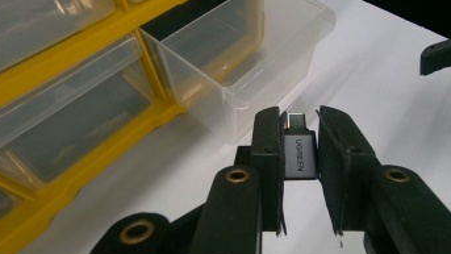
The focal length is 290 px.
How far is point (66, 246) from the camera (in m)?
0.21
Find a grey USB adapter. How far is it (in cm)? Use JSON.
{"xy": [299, 142], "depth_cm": 9.1}
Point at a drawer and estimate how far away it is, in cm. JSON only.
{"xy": [51, 125], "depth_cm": 19.4}
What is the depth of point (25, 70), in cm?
15.5
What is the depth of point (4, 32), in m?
0.15
